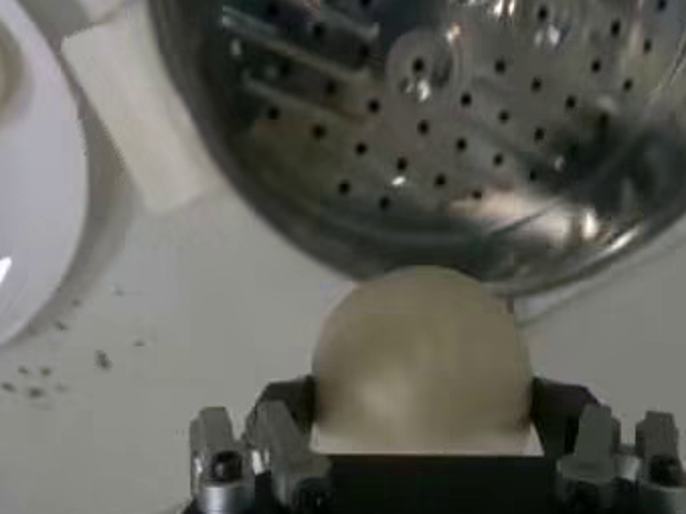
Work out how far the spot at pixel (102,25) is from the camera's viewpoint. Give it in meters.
Roughly 0.27 m.

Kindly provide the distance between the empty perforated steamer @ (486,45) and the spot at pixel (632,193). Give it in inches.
4 in

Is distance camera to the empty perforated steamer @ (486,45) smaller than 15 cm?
no

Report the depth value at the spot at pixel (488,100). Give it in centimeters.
Close to 36 cm.

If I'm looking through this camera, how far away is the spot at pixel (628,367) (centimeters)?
About 50 cm from the camera.

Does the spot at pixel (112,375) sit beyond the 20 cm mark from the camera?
yes

